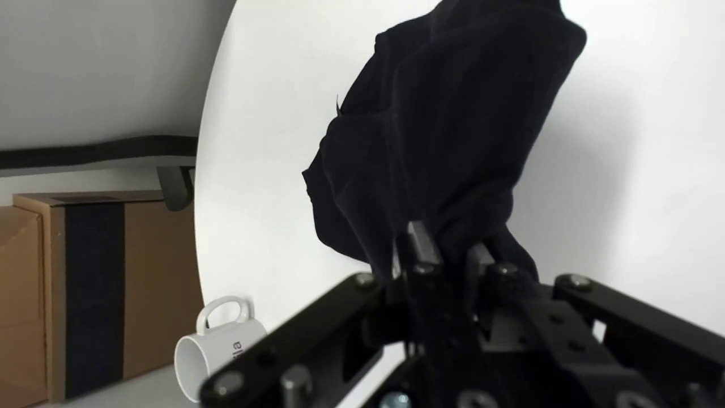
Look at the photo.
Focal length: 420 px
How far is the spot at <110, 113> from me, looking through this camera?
23.1 inches
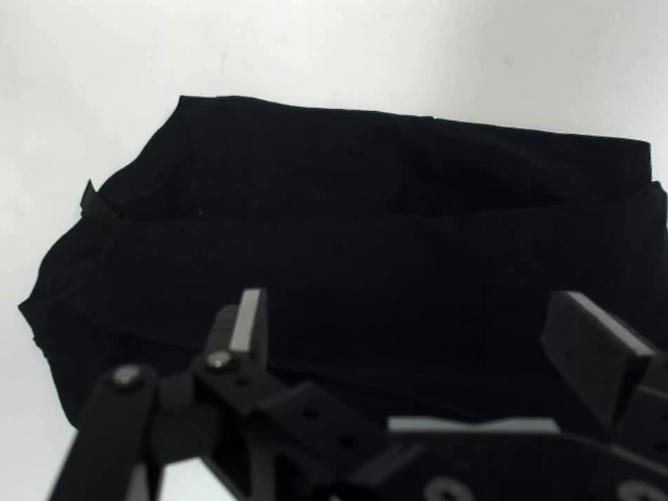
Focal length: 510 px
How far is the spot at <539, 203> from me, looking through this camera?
12.1 inches
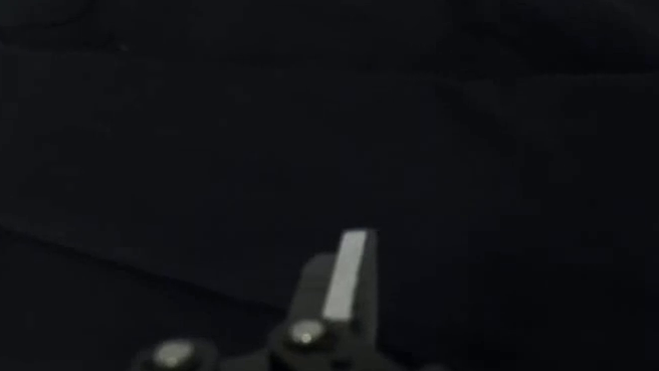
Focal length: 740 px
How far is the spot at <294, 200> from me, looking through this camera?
11.4 inches
